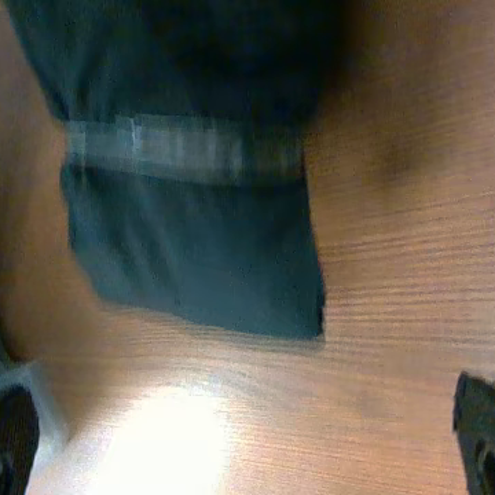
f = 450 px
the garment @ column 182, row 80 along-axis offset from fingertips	8 cm.
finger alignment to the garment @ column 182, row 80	1 cm left, 6 cm up.
